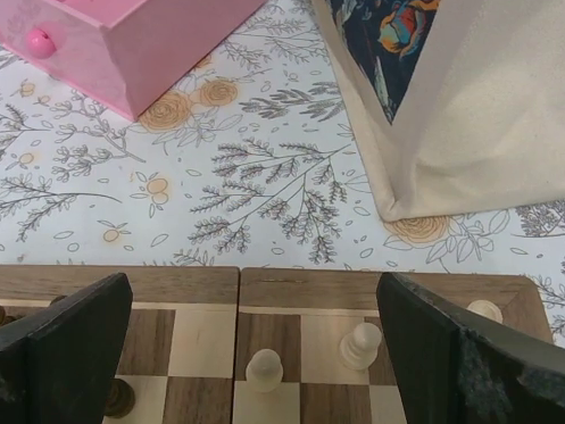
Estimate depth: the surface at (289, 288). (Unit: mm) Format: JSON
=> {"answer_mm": 214}
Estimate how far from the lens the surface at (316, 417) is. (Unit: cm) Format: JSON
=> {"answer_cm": 18.4}
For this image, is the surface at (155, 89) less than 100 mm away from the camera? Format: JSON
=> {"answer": false}
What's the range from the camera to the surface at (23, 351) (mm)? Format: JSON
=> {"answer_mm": 81}
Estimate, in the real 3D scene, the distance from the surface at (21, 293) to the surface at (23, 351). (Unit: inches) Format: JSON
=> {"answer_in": 5.9}
